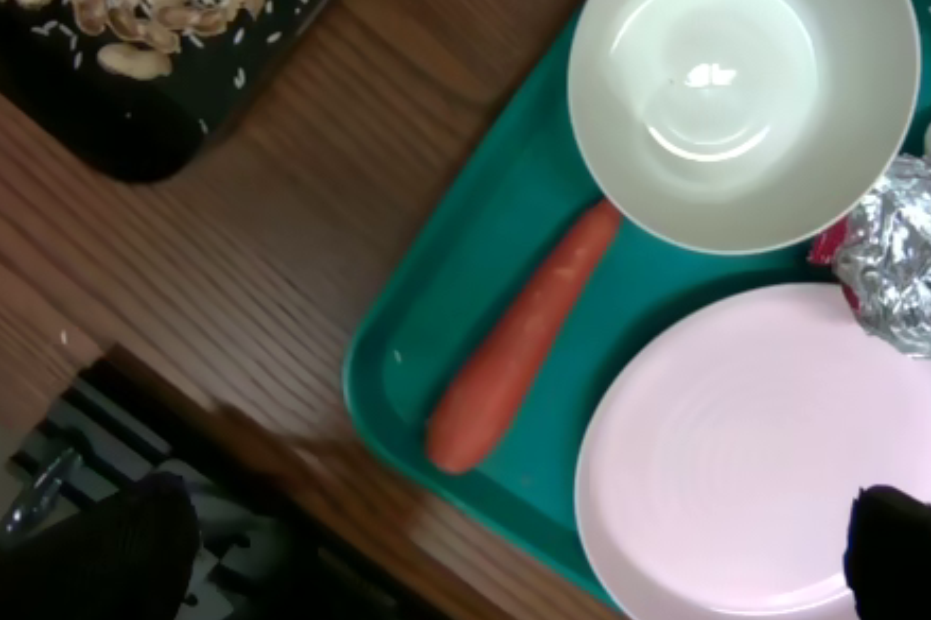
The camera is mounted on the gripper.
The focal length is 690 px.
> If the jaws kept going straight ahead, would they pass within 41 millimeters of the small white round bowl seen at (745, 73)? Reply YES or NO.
NO
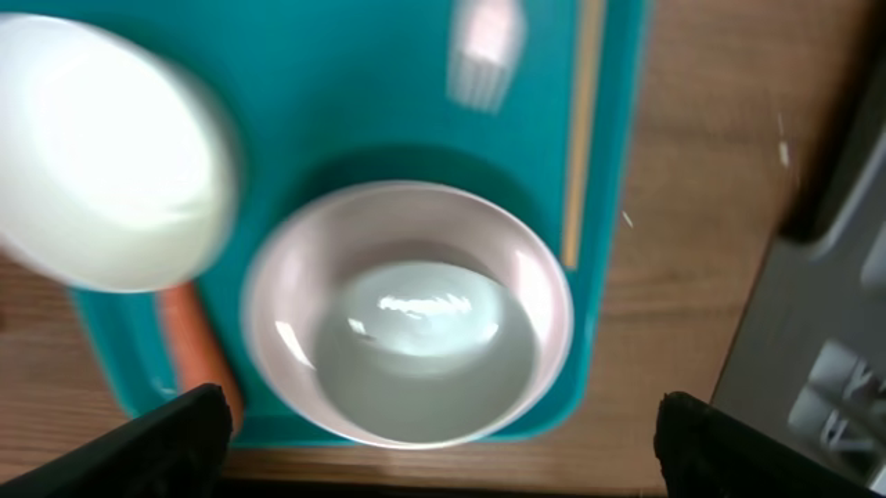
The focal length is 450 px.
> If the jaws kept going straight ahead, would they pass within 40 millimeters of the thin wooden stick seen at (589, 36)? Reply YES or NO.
NO
